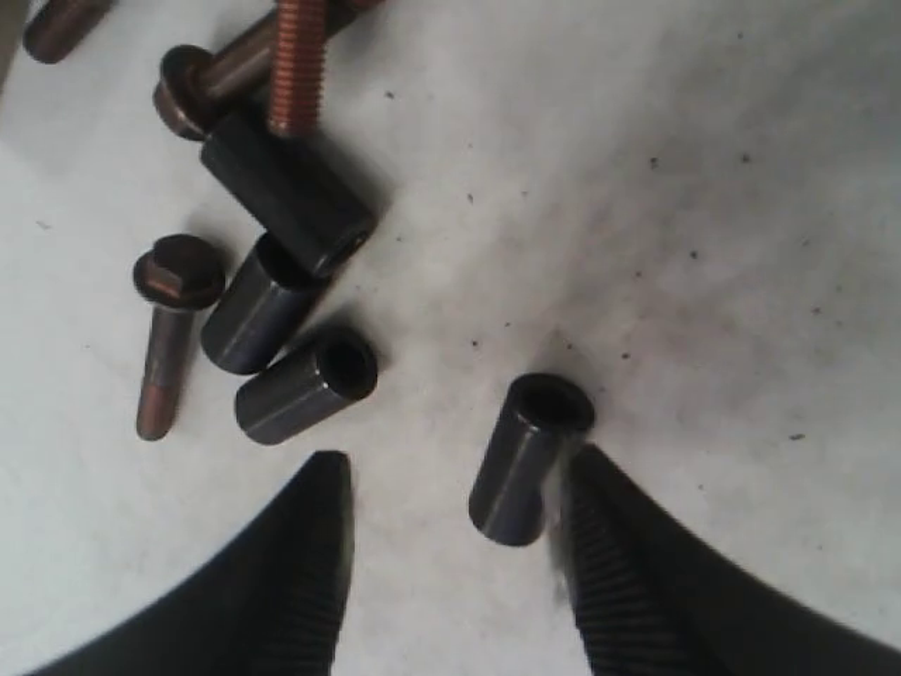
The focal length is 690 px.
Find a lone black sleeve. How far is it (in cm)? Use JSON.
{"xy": [523, 458], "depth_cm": 13.5}
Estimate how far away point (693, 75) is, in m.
0.110
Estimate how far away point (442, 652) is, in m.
0.197
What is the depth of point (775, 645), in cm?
6.3
